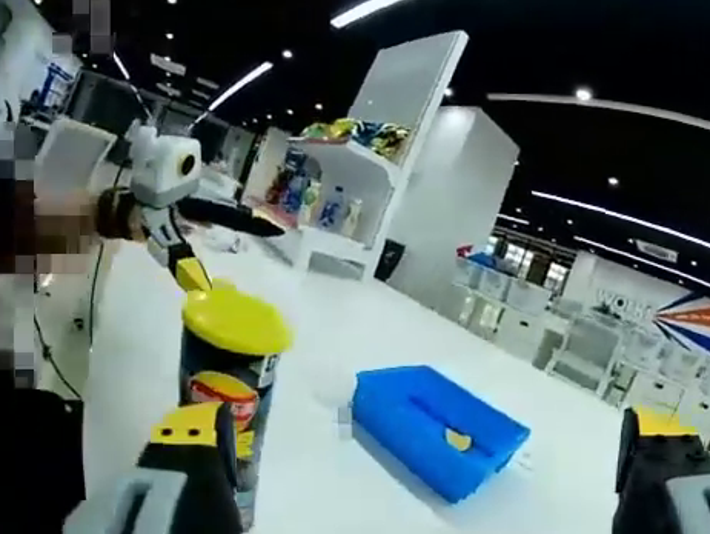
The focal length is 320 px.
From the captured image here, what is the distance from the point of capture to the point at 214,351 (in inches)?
6.83

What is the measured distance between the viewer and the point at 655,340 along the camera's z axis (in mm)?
1430

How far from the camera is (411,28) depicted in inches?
97.50

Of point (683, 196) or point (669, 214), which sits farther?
point (669, 214)

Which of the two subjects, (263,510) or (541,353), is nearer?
(263,510)

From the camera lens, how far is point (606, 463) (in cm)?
40.3

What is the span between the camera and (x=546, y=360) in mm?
2108

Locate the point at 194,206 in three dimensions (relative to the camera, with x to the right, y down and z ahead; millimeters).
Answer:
(-193, -66, 345)

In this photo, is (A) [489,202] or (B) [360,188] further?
(A) [489,202]

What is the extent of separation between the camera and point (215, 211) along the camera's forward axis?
0.360 meters

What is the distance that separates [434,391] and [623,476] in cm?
49.6

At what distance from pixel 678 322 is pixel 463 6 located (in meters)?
8.017

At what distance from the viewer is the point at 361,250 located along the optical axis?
1.398 m

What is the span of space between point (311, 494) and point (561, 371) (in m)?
2.297

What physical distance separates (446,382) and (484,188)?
332.6cm

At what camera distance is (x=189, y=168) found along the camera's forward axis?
31.0cm

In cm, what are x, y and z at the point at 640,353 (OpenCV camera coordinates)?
(189.4, 63.7, 151.2)

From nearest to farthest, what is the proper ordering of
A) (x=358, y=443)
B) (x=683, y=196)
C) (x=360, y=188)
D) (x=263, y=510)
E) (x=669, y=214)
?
1. (x=263, y=510)
2. (x=358, y=443)
3. (x=360, y=188)
4. (x=683, y=196)
5. (x=669, y=214)

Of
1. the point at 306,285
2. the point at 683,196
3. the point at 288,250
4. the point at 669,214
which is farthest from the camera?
the point at 669,214

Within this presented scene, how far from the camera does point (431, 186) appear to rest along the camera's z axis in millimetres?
3154

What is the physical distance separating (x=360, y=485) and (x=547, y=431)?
0.453 meters

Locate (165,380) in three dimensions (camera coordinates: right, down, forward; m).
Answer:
(-0.267, 0.152, 0.367)

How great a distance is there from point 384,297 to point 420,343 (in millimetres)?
438
